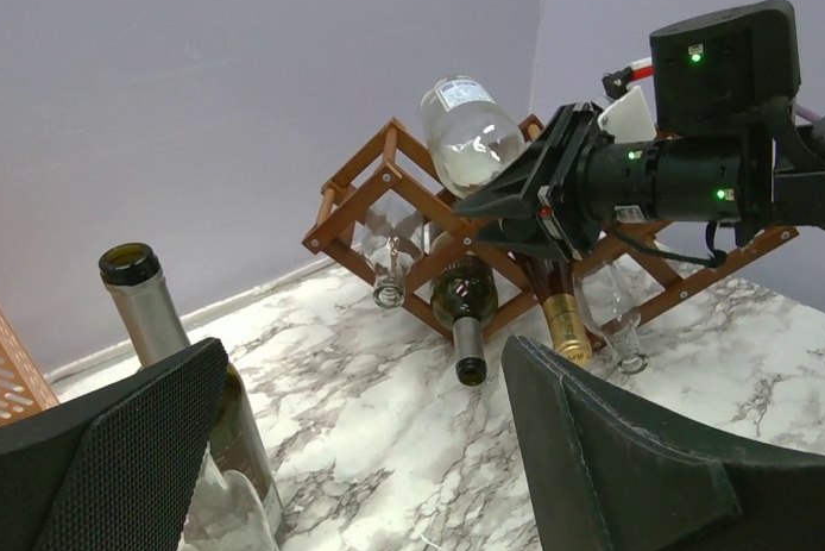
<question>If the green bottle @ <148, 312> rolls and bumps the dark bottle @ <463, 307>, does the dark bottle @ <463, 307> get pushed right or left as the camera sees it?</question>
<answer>right</answer>
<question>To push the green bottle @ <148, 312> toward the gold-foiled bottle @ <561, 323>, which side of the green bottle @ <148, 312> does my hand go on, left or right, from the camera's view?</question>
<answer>left</answer>
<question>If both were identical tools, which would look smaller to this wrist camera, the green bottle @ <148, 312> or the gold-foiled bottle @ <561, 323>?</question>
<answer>the gold-foiled bottle</answer>
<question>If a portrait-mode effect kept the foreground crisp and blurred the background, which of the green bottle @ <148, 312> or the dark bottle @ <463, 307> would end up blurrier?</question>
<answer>the dark bottle</answer>
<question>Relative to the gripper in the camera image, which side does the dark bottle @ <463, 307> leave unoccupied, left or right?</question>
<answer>left</answer>
